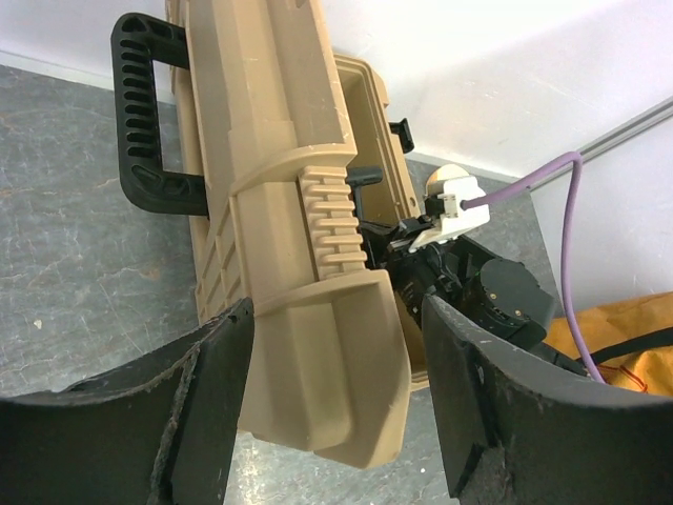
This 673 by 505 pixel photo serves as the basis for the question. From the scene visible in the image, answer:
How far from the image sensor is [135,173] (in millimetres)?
238

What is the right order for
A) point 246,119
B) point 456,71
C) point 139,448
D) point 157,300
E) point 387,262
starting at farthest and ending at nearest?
1. point 456,71
2. point 157,300
3. point 387,262
4. point 246,119
5. point 139,448

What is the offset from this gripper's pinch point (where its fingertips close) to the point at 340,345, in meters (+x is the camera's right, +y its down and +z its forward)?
(0.001, 0.016, 0.013)

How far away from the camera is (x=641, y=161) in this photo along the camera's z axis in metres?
0.842

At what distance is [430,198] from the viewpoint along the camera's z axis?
1.172 ft

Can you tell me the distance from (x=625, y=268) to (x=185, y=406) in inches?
38.97

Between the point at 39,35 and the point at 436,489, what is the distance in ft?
2.689

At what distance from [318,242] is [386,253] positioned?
0.258 m

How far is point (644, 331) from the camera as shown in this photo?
0.652 metres

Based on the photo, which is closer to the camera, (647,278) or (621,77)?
(621,77)

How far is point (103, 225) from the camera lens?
1.655 ft

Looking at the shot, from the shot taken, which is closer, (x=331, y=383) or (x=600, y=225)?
(x=331, y=383)

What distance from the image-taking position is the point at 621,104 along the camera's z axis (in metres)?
0.797

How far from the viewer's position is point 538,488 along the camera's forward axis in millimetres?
66

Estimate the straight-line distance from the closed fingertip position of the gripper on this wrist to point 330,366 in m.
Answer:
0.026

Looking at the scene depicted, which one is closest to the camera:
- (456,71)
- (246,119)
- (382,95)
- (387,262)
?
(246,119)

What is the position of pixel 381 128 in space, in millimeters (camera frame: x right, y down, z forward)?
(52, -169, 559)

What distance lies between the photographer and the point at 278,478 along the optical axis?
506 millimetres

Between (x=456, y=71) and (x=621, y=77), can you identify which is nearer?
(x=456, y=71)

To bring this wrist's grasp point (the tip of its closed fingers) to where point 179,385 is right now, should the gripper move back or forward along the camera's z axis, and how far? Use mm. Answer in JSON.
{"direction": "back", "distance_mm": 68}

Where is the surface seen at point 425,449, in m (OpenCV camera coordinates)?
(0.125, 0.297, 0.621)

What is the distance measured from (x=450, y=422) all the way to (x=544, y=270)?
0.926m

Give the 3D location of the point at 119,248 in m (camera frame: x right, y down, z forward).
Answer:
(-0.276, -0.006, 0.505)

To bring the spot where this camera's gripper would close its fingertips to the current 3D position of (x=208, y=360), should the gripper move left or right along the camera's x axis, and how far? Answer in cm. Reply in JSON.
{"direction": "left", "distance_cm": 3.0}

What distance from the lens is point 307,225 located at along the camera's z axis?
17.4 cm

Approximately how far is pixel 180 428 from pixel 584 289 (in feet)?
3.326

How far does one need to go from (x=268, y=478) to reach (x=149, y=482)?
0.493m
